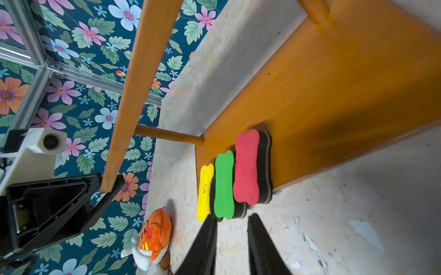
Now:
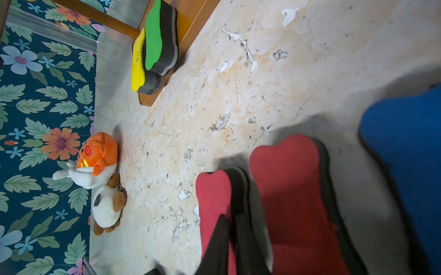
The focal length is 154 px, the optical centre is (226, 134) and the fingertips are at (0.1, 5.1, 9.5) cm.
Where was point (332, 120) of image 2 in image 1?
out of view
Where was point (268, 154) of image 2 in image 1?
out of view
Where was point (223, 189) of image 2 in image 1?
out of view
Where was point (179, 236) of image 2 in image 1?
out of view
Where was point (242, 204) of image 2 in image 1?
out of view
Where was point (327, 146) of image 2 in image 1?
out of view
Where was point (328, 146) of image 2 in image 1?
out of view
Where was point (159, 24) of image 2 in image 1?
[232, 180]
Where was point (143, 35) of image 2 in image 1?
[212, 172]
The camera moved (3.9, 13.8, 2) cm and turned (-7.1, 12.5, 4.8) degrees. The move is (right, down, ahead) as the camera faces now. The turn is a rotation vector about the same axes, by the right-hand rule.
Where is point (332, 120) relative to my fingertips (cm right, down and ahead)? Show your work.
Match in image 1: out of view, so can't triangulate
Depth by eye: about 8.0 cm
Right of the camera = (x - centre x) * depth / focal length = (332 - 226) * 8.0 / 154 = 5.5 cm
Down from the camera = (y - centre y) * depth / focal length = (120 - 134) * 8.0 / 154 = -0.7 cm
From the fingertips = (right, down, depth) - fingertips = (5.5, -0.7, 8.0) - (0.1, 5.1, 9.5) = (5.4, -5.8, -1.5) cm
Between the fingers? no
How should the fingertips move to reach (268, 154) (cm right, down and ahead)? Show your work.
Match in image 1: out of view, so can't triangulate
Depth by eye: about 8.0 cm
Right of the camera = (x - centre x) * depth / focal length = (268 - 226) * 8.0 / 154 = 2.2 cm
Down from the camera = (y - centre y) * depth / focal length = (154 - 134) * 8.0 / 154 = 1.0 cm
From the fingertips = (right, down, depth) - fingertips = (2.2, 1.0, 8.0) - (0.1, 5.1, 9.5) = (2.1, -4.1, -1.5) cm
Between the fingers? no
